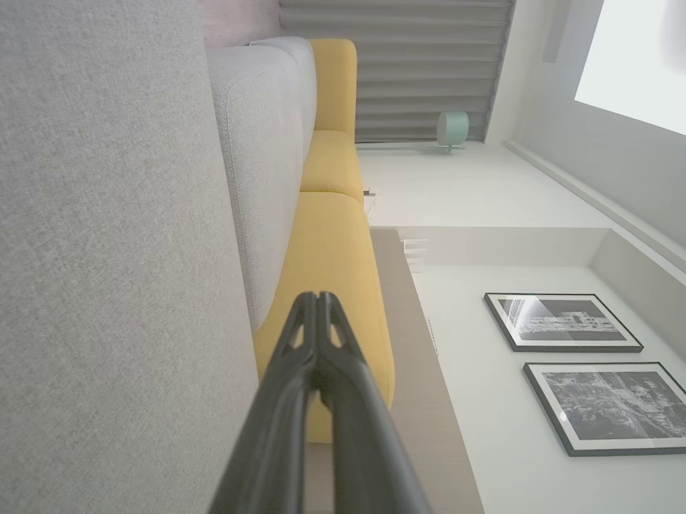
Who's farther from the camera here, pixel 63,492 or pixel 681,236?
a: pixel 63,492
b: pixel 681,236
b: pixel 681,236
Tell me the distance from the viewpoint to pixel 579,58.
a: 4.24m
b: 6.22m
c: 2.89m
c: 2.89m
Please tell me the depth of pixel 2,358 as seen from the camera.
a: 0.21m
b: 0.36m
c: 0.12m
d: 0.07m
c: 0.12m
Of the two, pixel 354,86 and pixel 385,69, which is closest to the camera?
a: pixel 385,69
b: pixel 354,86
b: pixel 354,86
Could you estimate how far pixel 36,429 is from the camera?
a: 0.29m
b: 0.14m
b: 0.14m
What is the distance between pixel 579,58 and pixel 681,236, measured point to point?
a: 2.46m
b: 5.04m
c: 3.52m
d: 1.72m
d: 1.72m
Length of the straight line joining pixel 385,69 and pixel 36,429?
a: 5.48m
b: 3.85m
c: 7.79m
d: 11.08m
b: 3.85m
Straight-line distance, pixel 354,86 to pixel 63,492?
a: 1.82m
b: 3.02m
b: 3.02m
